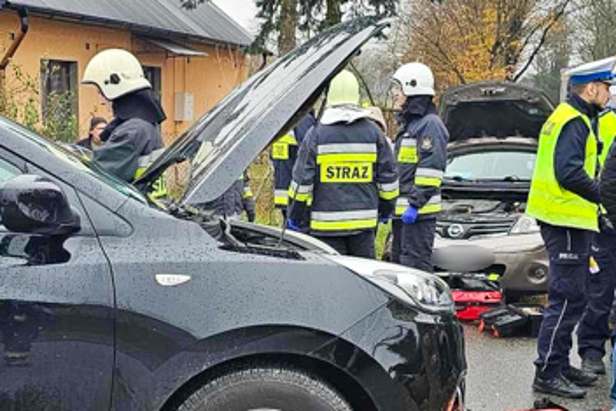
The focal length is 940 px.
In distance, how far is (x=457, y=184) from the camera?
9.19 metres

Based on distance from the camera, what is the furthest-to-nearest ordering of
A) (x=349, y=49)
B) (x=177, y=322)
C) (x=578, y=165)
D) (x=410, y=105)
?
1. (x=410, y=105)
2. (x=578, y=165)
3. (x=349, y=49)
4. (x=177, y=322)

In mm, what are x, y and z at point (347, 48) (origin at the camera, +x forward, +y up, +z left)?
(3780, 628, -153)

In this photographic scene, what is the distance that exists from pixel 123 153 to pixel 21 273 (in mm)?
2160

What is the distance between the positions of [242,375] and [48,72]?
48.3 feet

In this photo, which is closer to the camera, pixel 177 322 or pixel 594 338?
pixel 177 322

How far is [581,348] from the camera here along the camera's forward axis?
5.73m

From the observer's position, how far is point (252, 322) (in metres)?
3.06

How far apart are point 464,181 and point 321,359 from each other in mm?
6301

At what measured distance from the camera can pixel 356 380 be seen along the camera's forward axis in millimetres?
3199

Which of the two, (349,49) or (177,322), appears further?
(349,49)

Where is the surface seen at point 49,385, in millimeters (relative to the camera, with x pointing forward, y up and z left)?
(2924, -575, 824)

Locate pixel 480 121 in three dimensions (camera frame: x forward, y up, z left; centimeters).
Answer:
(1182, 104, -212)

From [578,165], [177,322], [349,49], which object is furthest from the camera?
[578,165]

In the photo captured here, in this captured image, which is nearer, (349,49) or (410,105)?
(349,49)

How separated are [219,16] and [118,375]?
29.0 m

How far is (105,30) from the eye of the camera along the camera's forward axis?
2089cm

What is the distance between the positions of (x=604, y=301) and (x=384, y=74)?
38.7 metres

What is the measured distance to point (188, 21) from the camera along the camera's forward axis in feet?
86.0

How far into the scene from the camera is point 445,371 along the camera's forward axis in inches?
133

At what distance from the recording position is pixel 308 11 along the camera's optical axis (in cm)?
1832

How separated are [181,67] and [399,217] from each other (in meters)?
20.1

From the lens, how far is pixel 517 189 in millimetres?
9031
